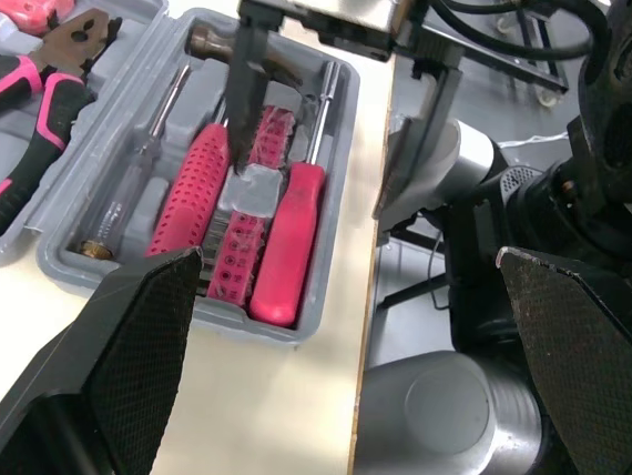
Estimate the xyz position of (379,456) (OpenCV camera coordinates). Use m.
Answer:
(0.042, 0.144, 0.289)

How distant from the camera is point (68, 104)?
21.0cm

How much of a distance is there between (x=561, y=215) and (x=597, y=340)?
0.24m

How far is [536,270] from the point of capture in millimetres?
88

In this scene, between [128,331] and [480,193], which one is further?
[480,193]

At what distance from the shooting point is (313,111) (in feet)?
0.88

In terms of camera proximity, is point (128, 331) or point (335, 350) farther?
point (335, 350)

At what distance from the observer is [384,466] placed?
0.28 m

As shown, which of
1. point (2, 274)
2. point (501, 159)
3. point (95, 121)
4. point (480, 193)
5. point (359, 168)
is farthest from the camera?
point (501, 159)

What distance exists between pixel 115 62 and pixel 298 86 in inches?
4.16

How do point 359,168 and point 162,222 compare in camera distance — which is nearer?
point 162,222

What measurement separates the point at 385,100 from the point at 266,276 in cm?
17.6

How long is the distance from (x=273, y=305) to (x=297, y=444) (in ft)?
0.19

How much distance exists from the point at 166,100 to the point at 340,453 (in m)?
0.19

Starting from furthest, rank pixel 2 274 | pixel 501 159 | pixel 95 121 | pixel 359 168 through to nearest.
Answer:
pixel 501 159 > pixel 359 168 > pixel 95 121 > pixel 2 274

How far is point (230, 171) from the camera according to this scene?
0.736 ft

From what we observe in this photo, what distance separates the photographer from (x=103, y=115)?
0.697 feet

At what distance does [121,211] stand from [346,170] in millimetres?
120

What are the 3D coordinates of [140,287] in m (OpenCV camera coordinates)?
(-0.029, 0.008, 0.071)

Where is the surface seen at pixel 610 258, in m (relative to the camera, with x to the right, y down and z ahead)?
(0.183, 0.013, 0.271)

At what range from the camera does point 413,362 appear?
1.036ft

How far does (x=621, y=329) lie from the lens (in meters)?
0.06

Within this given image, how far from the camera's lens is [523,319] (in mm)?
93
